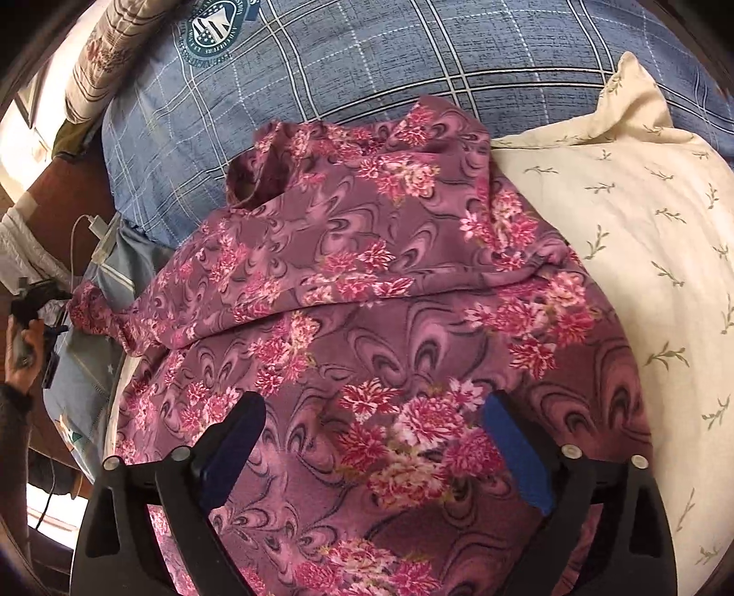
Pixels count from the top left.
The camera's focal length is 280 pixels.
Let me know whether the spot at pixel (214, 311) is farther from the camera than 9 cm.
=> yes
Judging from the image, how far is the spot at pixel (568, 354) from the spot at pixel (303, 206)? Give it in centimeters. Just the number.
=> 20.1
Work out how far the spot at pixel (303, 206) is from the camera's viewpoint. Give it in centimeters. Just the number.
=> 20.4
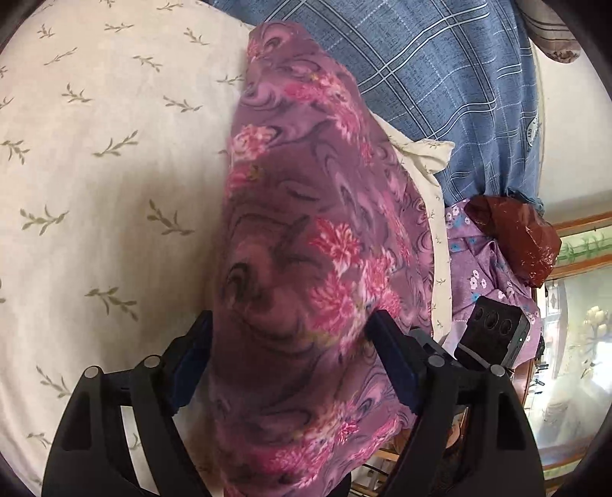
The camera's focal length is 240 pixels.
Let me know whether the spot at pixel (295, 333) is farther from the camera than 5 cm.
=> yes
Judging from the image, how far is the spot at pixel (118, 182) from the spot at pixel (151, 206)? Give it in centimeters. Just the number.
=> 2.2
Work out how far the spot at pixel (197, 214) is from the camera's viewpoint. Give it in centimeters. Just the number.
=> 11.1
